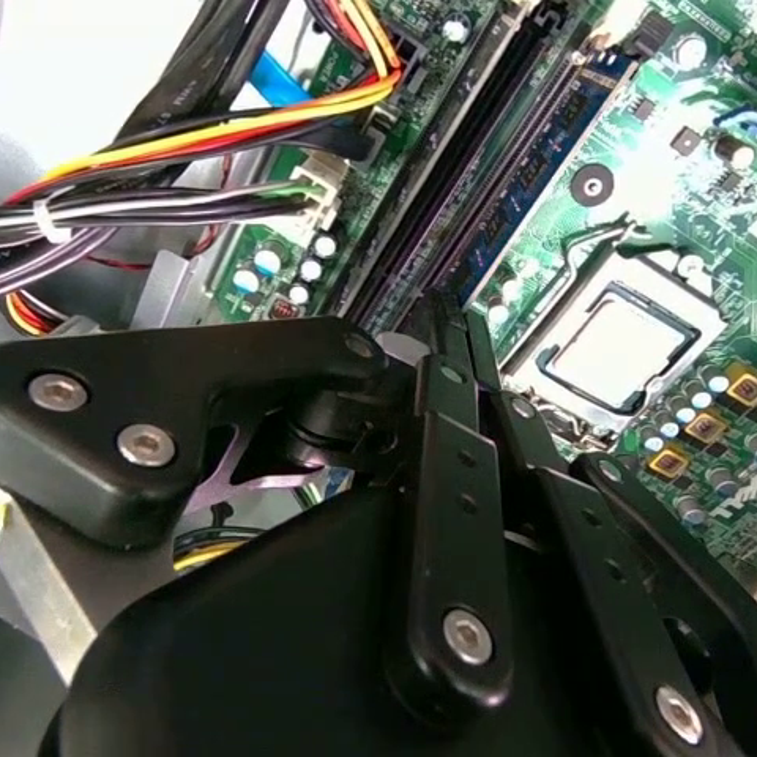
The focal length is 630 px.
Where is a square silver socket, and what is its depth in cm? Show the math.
Location: (622, 338)
Opposite edges: (560, 408), (679, 266)
Size in pixels = sqrt((679 - 560)^2 + (408 - 266)^2) = 185 px
True size ≈ 5.8 cm
Depth = focal length * true size / size in pixels = 630 * 5.8 / 185 = 19.8 cm
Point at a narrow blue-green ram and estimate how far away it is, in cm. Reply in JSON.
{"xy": [551, 150], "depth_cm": 16.9}
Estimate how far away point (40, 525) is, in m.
0.072
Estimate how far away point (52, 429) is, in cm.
7.0
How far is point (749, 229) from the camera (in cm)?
17.8
